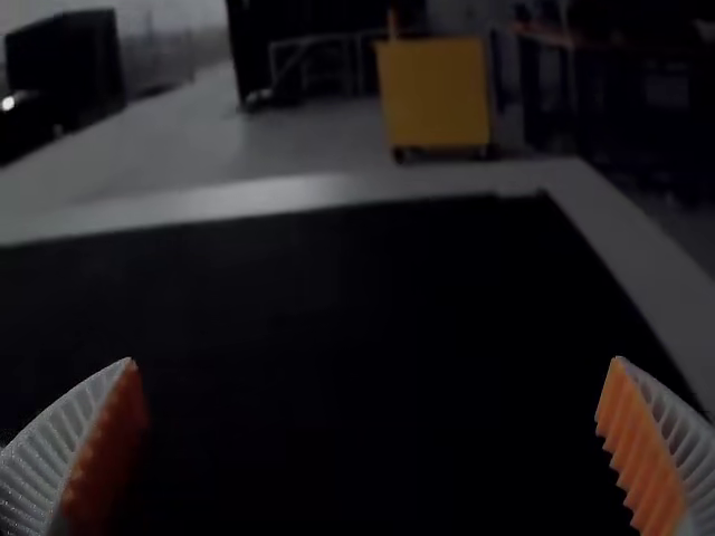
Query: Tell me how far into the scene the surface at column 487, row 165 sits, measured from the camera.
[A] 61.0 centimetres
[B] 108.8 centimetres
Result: B
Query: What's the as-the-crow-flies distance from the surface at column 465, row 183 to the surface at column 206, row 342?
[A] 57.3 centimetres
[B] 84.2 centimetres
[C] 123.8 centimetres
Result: A
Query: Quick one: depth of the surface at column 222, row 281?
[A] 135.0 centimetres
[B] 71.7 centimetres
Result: B
